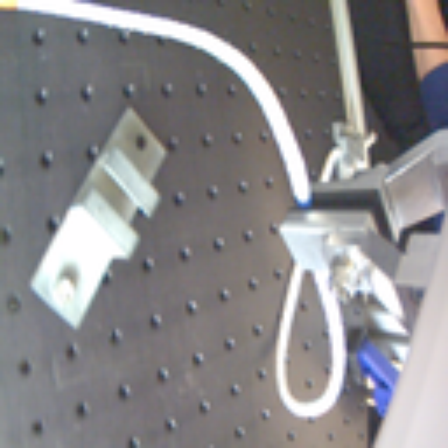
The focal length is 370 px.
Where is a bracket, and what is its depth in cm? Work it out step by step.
Position in the image: (96, 218)
Endpoints: (75, 203), (137, 237)
Size in the image = √((137 - 75)² + (237 - 203)²) = 71 px
Actual size ≈ 3.2 cm
Distance = focal length · actual size / size in the image = 370 · 3.2 / 71 = 16.7 cm
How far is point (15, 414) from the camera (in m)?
0.163
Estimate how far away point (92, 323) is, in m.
0.191
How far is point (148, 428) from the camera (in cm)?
20.8
